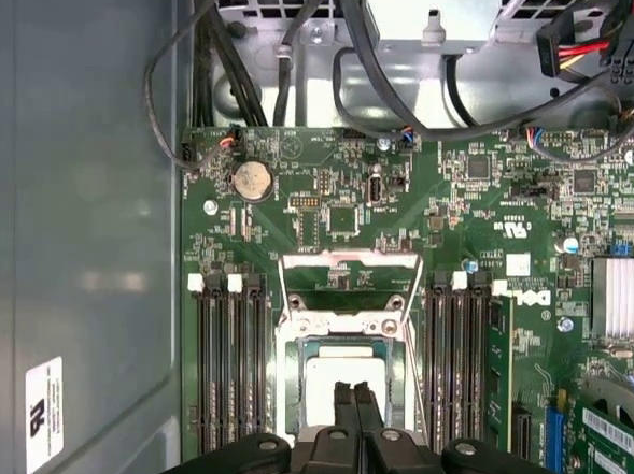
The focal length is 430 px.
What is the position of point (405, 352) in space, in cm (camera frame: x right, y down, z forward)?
(4.8, 6.3, 23.1)

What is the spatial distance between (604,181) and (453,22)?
0.467 ft

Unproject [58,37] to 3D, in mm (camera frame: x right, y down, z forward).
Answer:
(-83, -64, 139)

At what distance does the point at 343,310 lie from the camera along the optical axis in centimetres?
23.5

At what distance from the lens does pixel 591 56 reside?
0.784 feet

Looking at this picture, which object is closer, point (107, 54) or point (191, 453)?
point (107, 54)

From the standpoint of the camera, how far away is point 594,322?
22.8 cm

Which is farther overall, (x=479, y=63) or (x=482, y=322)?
(x=479, y=63)

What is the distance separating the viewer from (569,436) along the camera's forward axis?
21.3cm

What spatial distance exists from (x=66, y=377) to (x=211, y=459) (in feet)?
0.228

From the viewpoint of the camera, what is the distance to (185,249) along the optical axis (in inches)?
9.38

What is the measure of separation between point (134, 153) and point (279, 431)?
16.2 cm

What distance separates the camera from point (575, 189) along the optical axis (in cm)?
23.2

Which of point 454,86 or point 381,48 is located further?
point 454,86

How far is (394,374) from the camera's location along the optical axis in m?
0.231

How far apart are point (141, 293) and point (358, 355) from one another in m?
0.114

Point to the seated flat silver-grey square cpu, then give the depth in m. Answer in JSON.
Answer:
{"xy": [323, 372], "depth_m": 0.226}

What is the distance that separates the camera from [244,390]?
0.761 ft
